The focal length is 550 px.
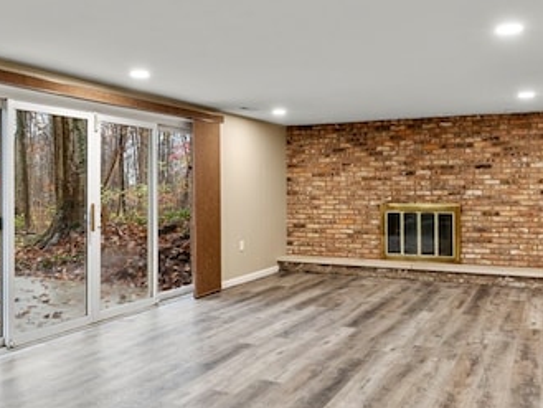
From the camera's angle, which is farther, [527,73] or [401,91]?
[401,91]

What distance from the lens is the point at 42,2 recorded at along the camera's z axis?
109 inches

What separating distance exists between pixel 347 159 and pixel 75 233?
4.38 meters

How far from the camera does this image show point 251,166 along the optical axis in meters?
7.45

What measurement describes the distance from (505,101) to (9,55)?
4960 millimetres

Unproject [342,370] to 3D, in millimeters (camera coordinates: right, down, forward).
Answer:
(475, 1112, 3735)

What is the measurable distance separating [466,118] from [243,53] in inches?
177

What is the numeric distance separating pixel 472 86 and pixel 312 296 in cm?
281

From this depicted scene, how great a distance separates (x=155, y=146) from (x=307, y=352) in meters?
2.80

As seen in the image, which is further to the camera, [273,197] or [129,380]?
[273,197]

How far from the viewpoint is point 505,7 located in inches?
112

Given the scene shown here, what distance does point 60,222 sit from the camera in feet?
15.4

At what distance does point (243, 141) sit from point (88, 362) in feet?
13.0

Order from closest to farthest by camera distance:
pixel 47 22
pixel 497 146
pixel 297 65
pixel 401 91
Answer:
pixel 47 22, pixel 297 65, pixel 401 91, pixel 497 146

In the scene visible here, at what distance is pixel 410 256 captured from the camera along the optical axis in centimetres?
770

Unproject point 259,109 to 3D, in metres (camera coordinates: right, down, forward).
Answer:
(-0.14, -1.14, 6.61)

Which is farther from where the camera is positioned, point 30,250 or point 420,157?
point 420,157

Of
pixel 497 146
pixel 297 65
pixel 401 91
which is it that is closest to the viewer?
pixel 297 65

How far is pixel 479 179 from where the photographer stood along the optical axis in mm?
7283

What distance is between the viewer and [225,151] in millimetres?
6846

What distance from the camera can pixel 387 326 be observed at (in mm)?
4917

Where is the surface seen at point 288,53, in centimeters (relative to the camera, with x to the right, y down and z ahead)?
(12, -106, 386)

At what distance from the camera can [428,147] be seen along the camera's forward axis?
24.8 feet
